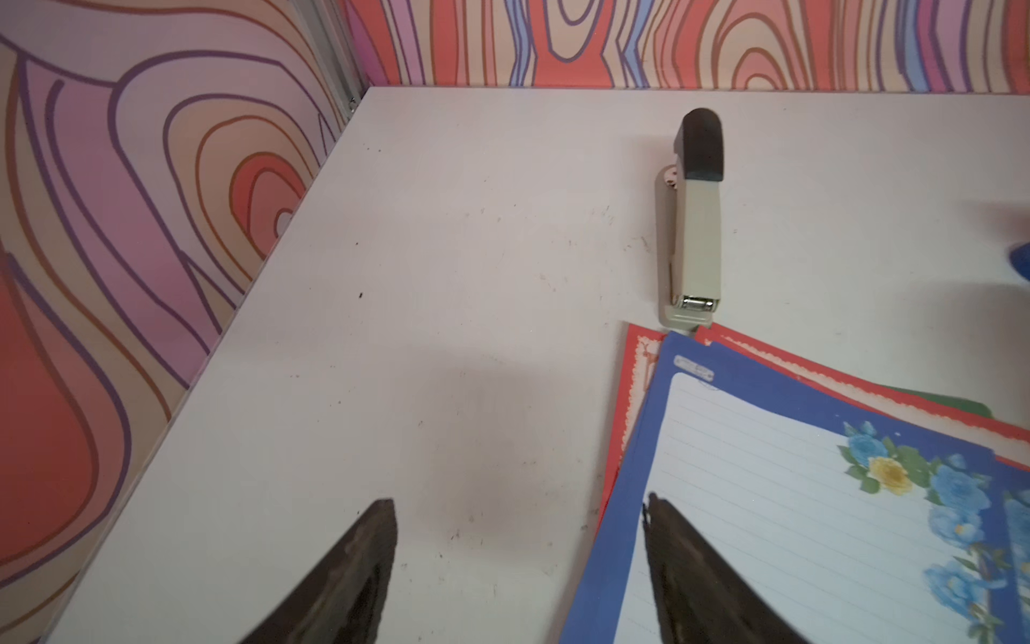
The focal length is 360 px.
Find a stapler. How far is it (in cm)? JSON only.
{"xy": [692, 177], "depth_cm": 24.7}
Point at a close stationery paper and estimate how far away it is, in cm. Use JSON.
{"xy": [849, 506], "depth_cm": 18.5}
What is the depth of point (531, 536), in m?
0.188
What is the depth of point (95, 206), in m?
0.226
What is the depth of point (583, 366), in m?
0.234
